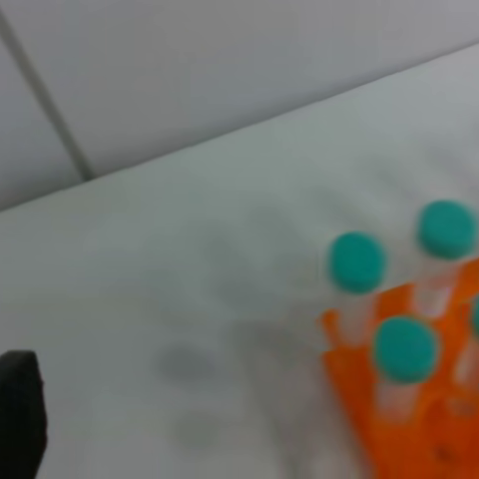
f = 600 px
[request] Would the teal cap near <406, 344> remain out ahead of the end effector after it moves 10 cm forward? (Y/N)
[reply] N.
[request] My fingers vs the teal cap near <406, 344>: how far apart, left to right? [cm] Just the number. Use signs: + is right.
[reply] 4.5
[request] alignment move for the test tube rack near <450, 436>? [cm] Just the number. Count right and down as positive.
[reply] 8.0, 10.8
